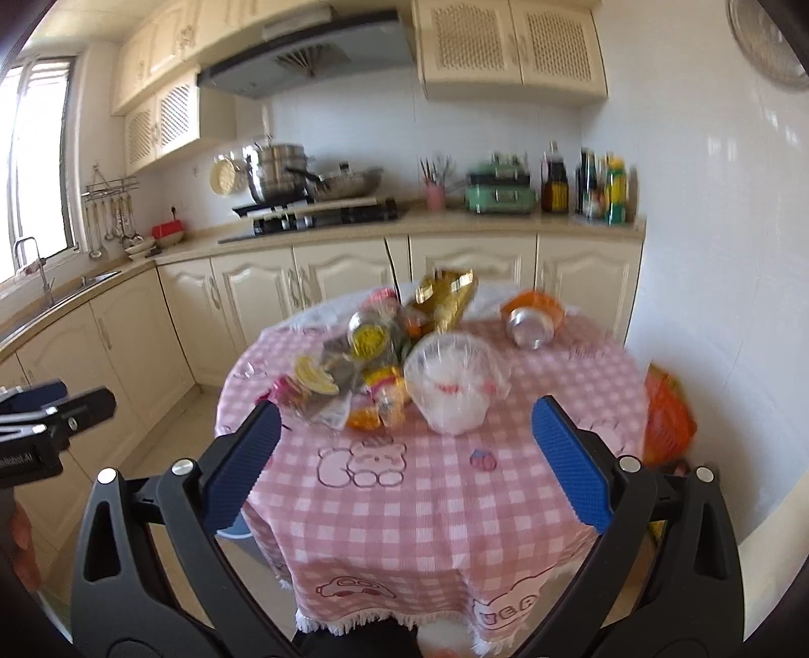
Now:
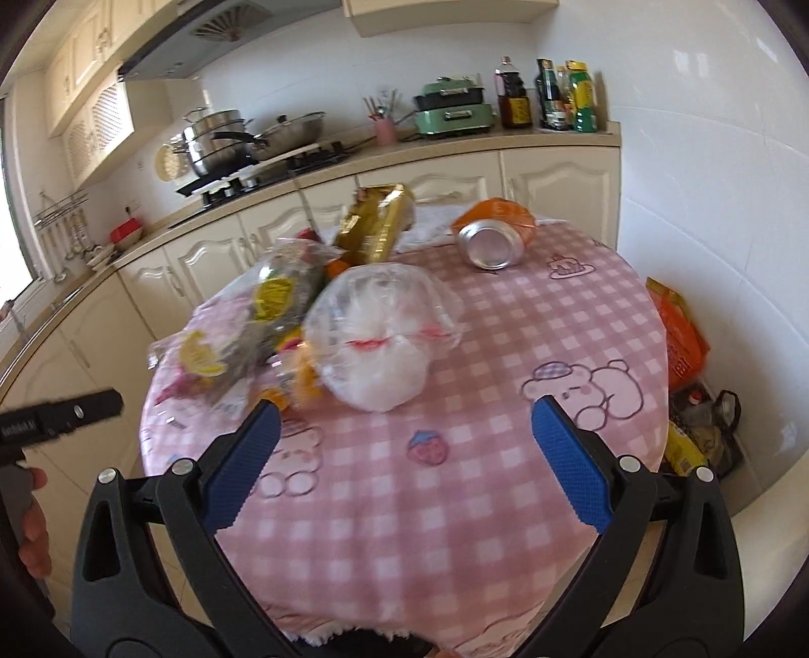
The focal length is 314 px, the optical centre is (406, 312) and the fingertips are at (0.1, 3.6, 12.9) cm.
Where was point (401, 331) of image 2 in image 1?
[471, 383]
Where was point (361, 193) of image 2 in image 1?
[439, 273]
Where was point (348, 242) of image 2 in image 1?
[421, 307]
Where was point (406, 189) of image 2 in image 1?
[475, 277]
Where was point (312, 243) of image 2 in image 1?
[397, 304]
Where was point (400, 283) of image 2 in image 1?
[471, 349]
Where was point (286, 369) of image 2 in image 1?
[388, 397]
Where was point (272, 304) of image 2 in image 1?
[364, 346]
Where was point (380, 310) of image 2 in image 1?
[457, 366]
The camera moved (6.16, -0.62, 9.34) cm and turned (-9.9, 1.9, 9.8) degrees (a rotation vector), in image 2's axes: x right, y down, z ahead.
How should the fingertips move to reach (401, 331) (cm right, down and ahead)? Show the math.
Match in image 1: (471, 383)
Lens distortion: small
Corrected for the turn = (471, 383) rotated by (9.9, -1.9, -9.8) degrees = (465, 317)
Shift in x = 465 - 401 = 64 px
Pixels from centre = 465 - 406 = 59 px
Depth = (focal length · move right - pixels from centre · move ahead) / shift = (314 · 6.16 - 59 · 9.34) / 64 = (1934.24 - 551.06) / 64 = 1383.18 / 64 = 21.6 cm
Right of the camera = (x - centre x) · depth / focal length = (401 - 406) · 21.6 / 314 = -0.3 cm
Down from the camera = (y - centre y) · depth / focal length = (331 - 312) · 21.6 / 314 = 1.3 cm
From the fingertips = (right, down, depth) - fingertips = (-0.3, 1.3, 21.6) - (0.1, 3.6, 12.9) = (-0.4, -2.3, 8.7) cm
If I closed now, would that point be between the fingertips? no
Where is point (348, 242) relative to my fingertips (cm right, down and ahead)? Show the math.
Match in image 1: (421, 307)
Lens distortion: small
Corrected for the turn = (421, 307) rotated by (9.9, -1.9, -9.8) degrees = (405, 251)
Shift in x = 405 - 348 = 57 px
Pixels from centre = 405 - 406 = -1 px
Depth = (focal length · move right - pixels from centre · move ahead) / shift = (314 · 6.16 - (-1) · 9.34) / 57 = (1934.24 - (-9.34)) / 57 = 1943.58 / 57 = 34.1 cm
Right of the camera ≈ -6.5 cm
Down from the camera ≈ -7.8 cm
From the fingertips = (right, down, depth) - fingertips = (-6.5, -7.8, 34.1) - (0.1, 3.6, 12.9) = (-6.6, -11.4, 21.2) cm
If I closed now, would that point be between the fingertips? no
